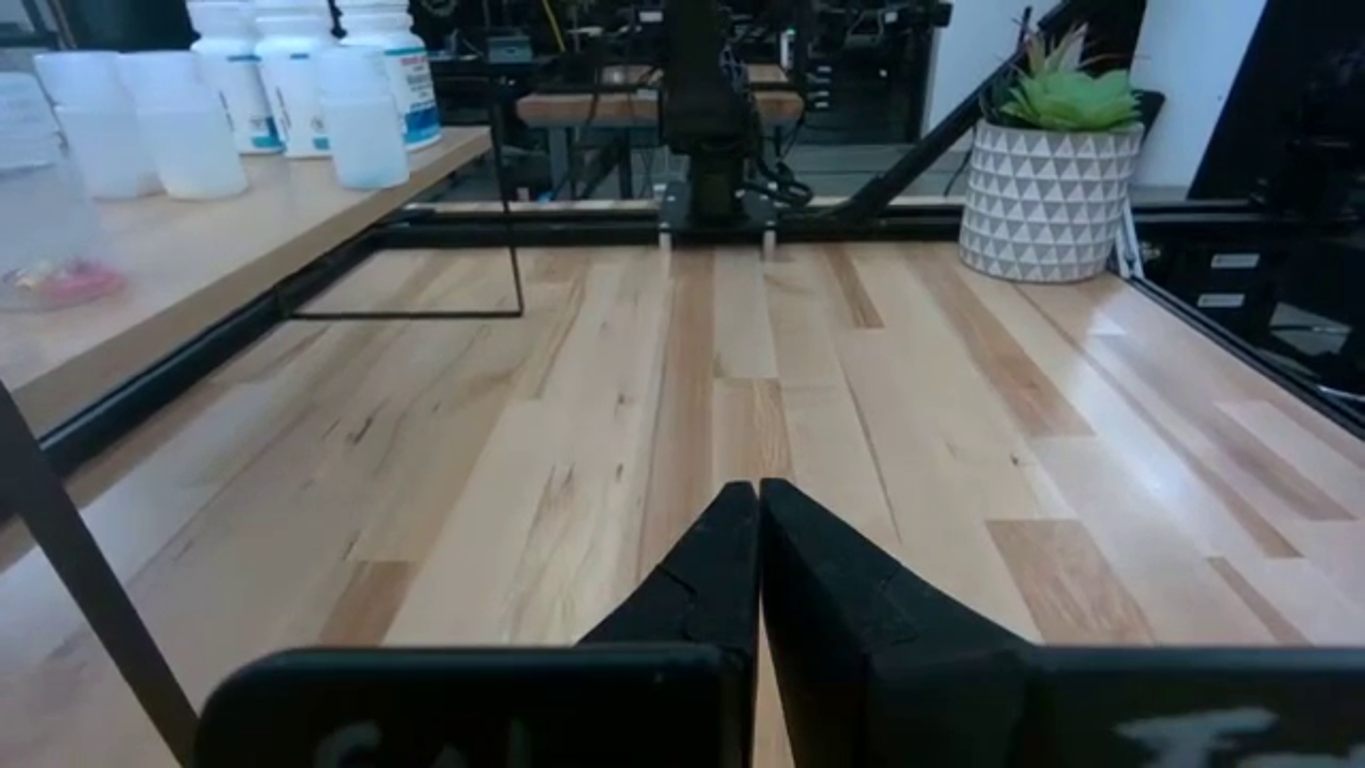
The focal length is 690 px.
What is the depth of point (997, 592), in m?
0.293
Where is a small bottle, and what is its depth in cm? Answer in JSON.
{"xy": [367, 148], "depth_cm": 33.0}
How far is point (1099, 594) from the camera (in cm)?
29.0
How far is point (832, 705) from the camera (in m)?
0.067
